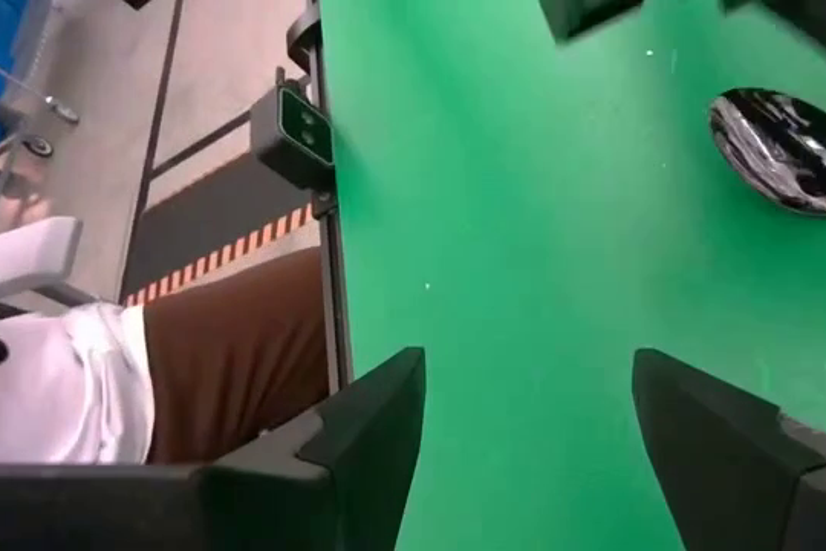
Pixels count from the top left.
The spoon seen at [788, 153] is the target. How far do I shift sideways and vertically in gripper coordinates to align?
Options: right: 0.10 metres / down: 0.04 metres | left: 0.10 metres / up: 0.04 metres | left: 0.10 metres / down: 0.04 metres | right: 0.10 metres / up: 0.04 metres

right: 0.10 metres / up: 0.04 metres

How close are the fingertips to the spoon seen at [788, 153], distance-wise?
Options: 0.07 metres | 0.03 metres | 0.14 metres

0.14 metres

